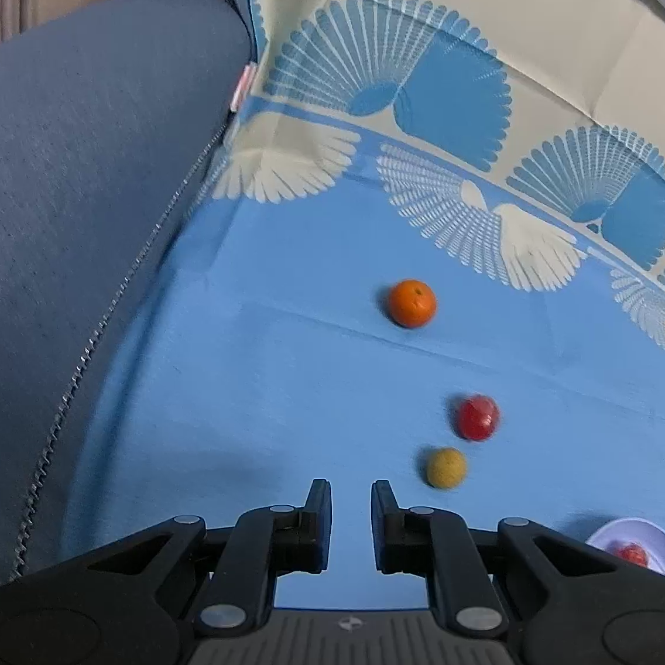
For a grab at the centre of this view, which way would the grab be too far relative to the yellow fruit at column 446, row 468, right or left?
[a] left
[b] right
[a] left
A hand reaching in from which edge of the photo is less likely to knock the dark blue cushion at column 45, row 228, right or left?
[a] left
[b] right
[b] right
